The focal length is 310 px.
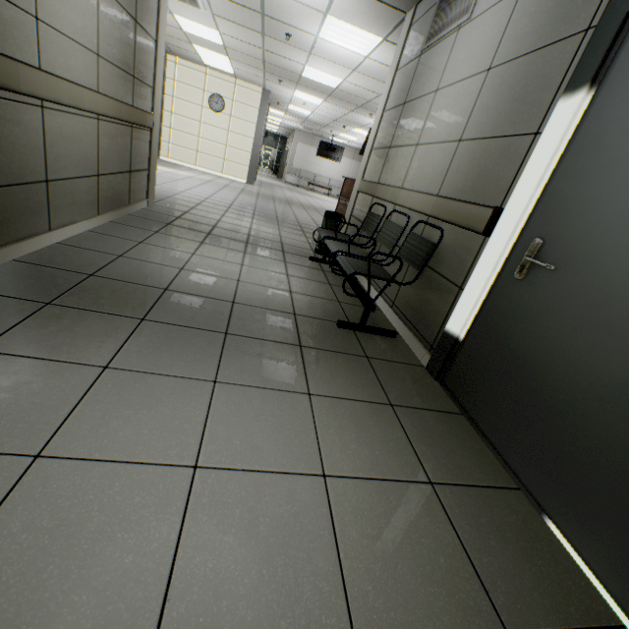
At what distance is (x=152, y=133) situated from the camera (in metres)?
4.20

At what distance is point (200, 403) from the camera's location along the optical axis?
4.74 ft

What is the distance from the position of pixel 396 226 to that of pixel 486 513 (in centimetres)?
259

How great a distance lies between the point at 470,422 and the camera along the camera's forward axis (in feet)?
6.20

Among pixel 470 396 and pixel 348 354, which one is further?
pixel 348 354

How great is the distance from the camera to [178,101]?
11219 millimetres

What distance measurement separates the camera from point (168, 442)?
122 centimetres

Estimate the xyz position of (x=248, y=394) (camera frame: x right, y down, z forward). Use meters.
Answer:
(-0.33, 0.40, 1.58)

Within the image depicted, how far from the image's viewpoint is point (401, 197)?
3275mm

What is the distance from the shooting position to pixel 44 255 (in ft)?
7.65

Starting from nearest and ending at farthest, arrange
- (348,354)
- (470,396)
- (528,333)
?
(528,333) → (470,396) → (348,354)

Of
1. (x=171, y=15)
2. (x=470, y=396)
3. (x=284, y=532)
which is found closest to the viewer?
(x=284, y=532)

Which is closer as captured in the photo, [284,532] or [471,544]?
[284,532]

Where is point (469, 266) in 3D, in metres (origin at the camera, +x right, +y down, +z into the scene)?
(1.06, -0.33, 2.16)

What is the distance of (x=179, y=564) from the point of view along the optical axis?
0.88 m

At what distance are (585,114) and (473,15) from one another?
6.47 feet

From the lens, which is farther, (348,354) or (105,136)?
(105,136)

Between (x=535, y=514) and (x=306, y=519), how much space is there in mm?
1068

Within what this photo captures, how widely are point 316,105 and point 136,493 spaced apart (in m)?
13.3

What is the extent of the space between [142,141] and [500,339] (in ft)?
14.9

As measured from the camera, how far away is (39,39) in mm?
2031

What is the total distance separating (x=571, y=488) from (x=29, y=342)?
97.9 inches

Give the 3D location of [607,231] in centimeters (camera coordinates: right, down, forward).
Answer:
(125, -35, 134)
